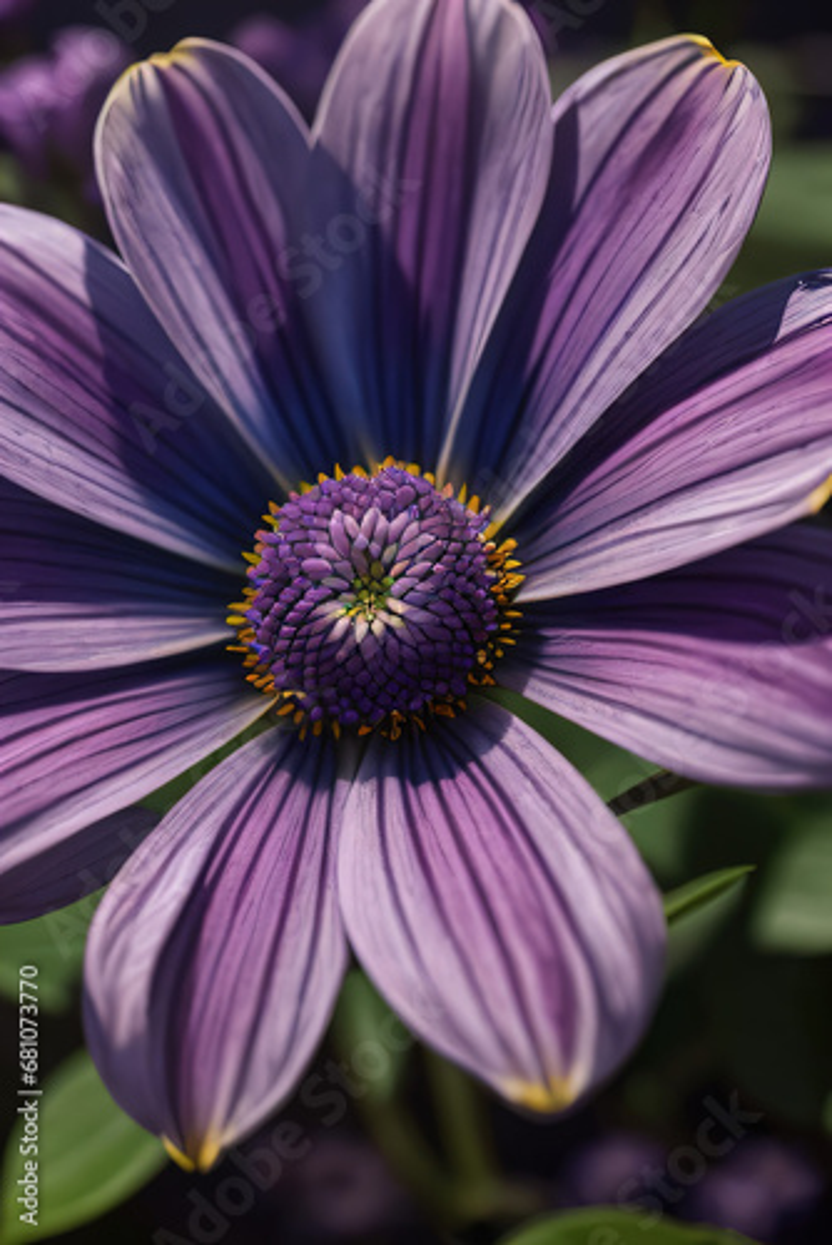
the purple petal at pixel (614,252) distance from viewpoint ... 0.120 metres.
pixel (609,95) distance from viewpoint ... 0.120 metres.
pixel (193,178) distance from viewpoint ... 0.125 metres.
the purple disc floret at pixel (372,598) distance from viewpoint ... 0.129 metres.
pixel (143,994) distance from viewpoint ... 0.110 metres.
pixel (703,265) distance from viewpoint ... 0.116 metres.
